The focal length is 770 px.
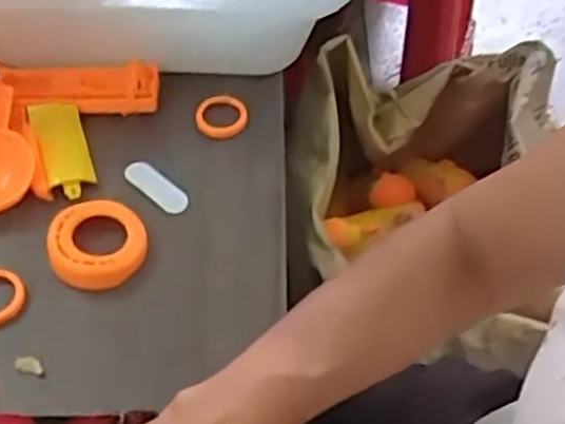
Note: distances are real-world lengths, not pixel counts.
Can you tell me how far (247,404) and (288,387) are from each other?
22 mm

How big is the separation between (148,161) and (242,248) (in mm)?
89

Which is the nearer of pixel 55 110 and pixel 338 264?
pixel 55 110

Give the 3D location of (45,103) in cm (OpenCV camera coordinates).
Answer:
(-16.1, -7.4, 52.6)

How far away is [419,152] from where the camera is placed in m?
1.074

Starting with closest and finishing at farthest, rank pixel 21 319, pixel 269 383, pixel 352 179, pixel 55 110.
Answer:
1. pixel 269 383
2. pixel 21 319
3. pixel 55 110
4. pixel 352 179

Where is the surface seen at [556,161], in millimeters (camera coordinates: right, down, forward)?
(138, -25, 392)

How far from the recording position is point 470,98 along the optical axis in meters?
0.970

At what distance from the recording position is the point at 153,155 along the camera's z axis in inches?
20.54

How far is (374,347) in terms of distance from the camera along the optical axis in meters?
0.389

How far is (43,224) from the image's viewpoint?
489 mm

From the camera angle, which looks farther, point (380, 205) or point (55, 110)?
point (380, 205)

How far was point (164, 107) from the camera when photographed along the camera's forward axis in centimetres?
54.0

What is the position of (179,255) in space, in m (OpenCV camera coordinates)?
(-0.064, 0.027, 0.482)

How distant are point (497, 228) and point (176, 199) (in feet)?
0.664

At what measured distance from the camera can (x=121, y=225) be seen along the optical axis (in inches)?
18.62

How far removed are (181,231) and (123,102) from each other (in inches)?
4.16

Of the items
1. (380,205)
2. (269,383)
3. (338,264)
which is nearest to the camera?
(269,383)

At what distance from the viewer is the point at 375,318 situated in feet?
1.294

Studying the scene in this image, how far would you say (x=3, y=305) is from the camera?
44.1 centimetres

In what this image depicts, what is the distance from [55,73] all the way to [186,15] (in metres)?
0.116

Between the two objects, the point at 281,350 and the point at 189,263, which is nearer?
the point at 281,350

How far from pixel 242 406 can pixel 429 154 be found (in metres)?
0.768
